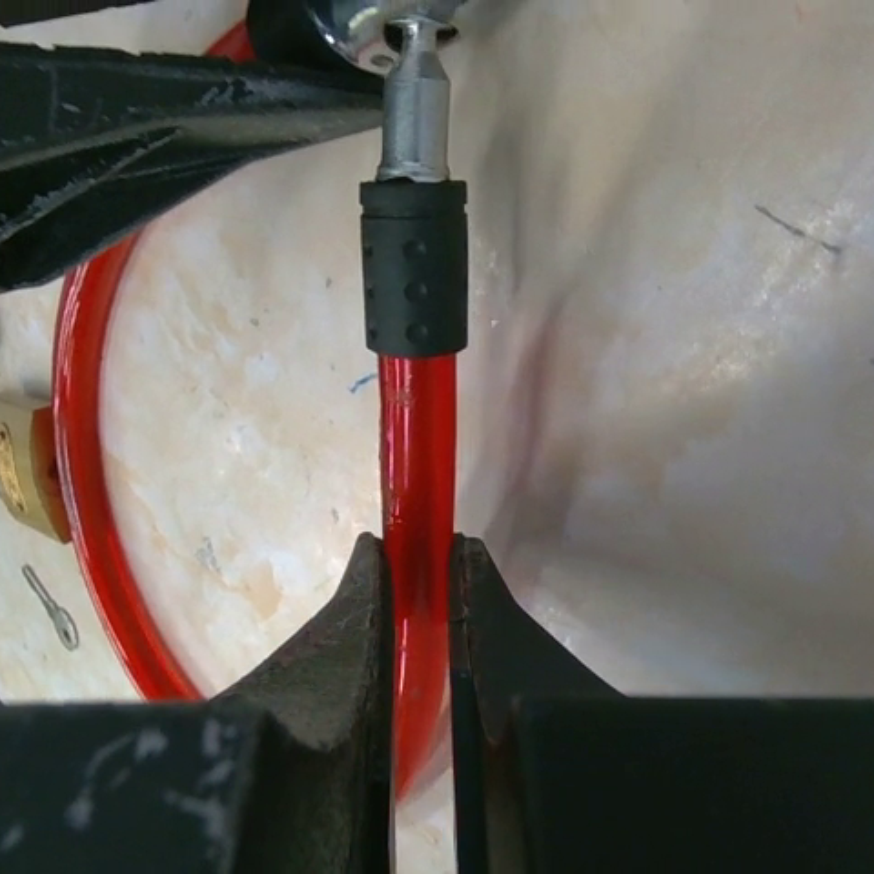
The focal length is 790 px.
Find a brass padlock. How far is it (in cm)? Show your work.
Location: (10, 428)
Edges: (3, 395), (23, 522)
Size in the image = √((23 − 3)² + (522 − 395)²) = 129 px
Actual size ≈ 4.5 cm
Depth = focal length × actual size / size in the image = 790 × 4.5 / 129 = 27.6 cm
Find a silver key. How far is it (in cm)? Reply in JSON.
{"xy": [57, 610], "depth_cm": 32.6}
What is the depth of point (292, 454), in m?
0.19
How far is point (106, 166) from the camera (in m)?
0.12
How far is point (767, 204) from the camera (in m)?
0.10
